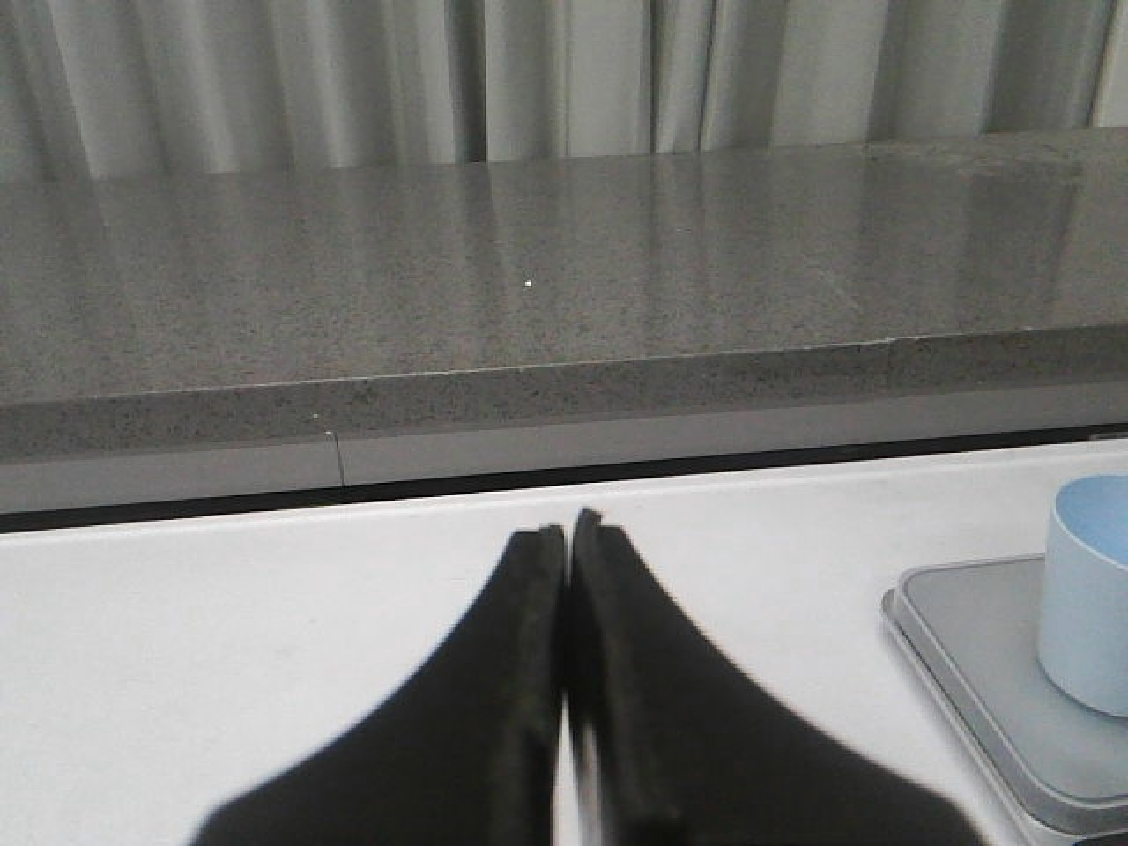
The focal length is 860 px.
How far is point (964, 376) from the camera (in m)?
0.591
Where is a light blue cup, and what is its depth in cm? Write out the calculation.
Location: (1083, 633)
Edges: (1083, 478), (1083, 702)
Size in pixels = 702 − 478 = 224 px
Actual size ≈ 9.4 cm
Distance from the camera = focal length × actual size / size in pixels = 860 × 9.4 / 224 = 36.1 cm
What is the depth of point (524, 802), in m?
0.062
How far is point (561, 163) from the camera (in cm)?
109.6
